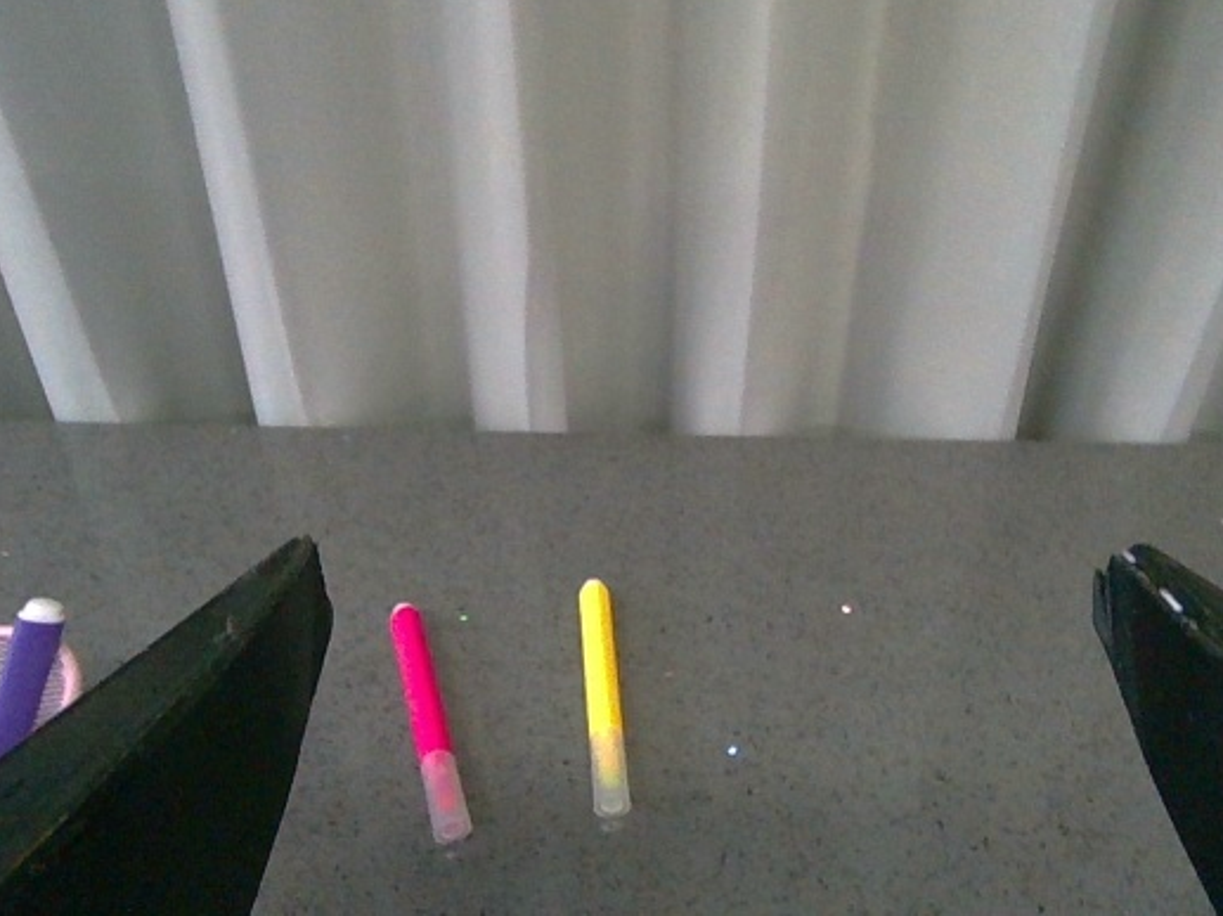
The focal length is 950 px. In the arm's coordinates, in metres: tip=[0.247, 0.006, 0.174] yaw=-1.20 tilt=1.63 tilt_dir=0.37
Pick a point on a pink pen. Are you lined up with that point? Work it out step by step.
Pink pen: at (422, 697)
Going straight down, the gripper lands: below the picture
Offset right in the picture: about -0.106 m
Offset up in the picture: about 0.237 m
Picture right, in the arm's axes = (cos(yaw), sin(yaw)) = (cos(-1.20), sin(-1.20)) = (0.362, -0.932)
Picture up, in the arm's axes = (-sin(yaw), cos(yaw)) = (0.932, 0.362)
Move = offset right * picture right + offset up * picture up = -0.106 * (0.362, -0.932) + 0.237 * (0.932, 0.362) = (0.183, 0.185) m
New position = tip + move = (0.247, 0.006) + (0.183, 0.185) = (0.430, 0.191) m
Length of the move = sqrt(0.183^2 + 0.185^2) = 0.260 m
Lined up (within 0.02 m)? 0.260 >= 0.02, so no
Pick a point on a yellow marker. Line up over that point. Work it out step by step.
Yellow marker: at (602, 678)
Going straight down, the gripper lands: below the picture
Offset right in the picture: about -0.024 m
Offset up in the picture: about 0.247 m
Picture right, in the arm's axes = (cos(yaw), sin(yaw)) = (cos(-1.20), sin(-1.20)) = (0.362, -0.932)
Picture up, in the arm's axes = (-sin(yaw), cos(yaw)) = (0.932, 0.362)
Move = offset right * picture right + offset up * picture up = -0.024 * (0.362, -0.932) + 0.247 * (0.932, 0.362) = (0.222, 0.112) m
New position = tip + move = (0.247, 0.006) + (0.222, 0.112) = (0.469, 0.118) m
Length of the move = sqrt(0.222^2 + 0.112^2) = 0.249 m
Already lined up (within 0.02 m)? 0.249 >= 0.02, so no
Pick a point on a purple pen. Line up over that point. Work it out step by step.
Purple pen: at (39, 621)
Going straight down, the gripper lands: below the picture
Offset right in the picture: about -0.204 m
Offset up in the picture: about 0.155 m
Picture right, in the arm's axes = (cos(yaw), sin(yaw)) = (cos(-1.20), sin(-1.20)) = (0.362, -0.932)
Picture up, in the arm's axes = (-sin(yaw), cos(yaw)) = (0.932, 0.362)
Move = offset right * picture right + offset up * picture up = -0.204 * (0.362, -0.932) + 0.155 * (0.932, 0.362) = (0.071, 0.246) m
New position = tip + move = (0.247, 0.006) + (0.071, 0.246) = (0.318, 0.252) m
Length of the move = sqrt(0.071^2 + 0.246^2) = 0.256 m
Already lined up (within 0.02 m)? 0.256 >= 0.02, so no
